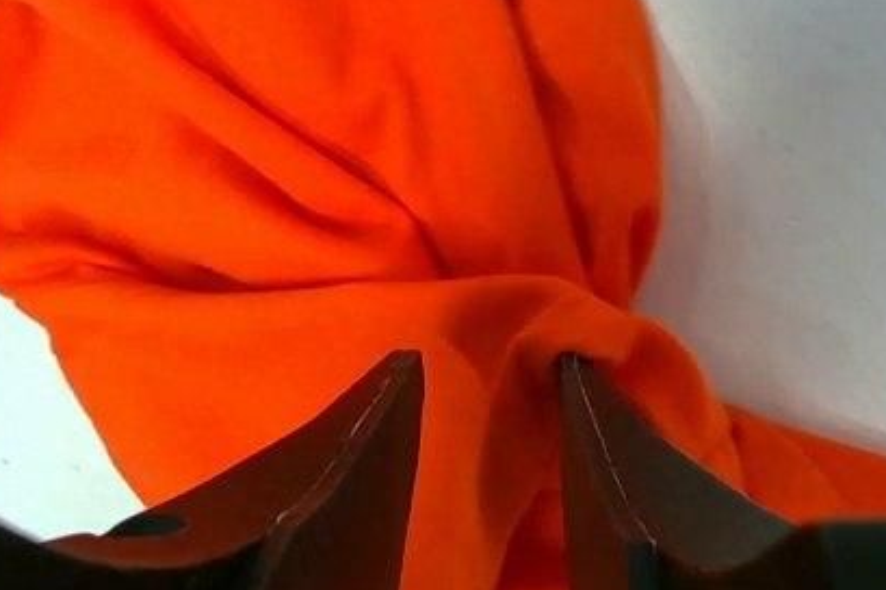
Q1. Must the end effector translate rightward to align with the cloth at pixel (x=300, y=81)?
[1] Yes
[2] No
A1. 2

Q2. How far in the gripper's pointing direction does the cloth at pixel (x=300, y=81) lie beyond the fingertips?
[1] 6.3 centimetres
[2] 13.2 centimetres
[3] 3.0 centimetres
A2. 1

